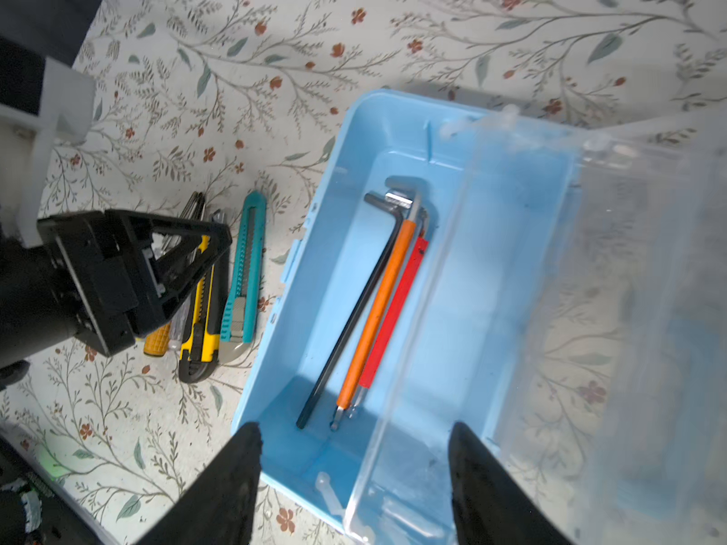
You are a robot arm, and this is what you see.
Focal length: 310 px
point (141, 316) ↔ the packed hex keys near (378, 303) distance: 163 mm.
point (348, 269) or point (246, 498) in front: Point (246, 498).
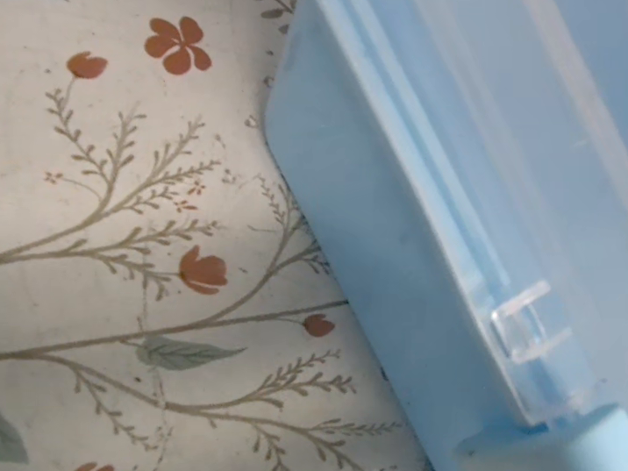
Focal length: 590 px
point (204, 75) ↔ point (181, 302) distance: 61 mm.
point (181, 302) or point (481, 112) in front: Point (481, 112).
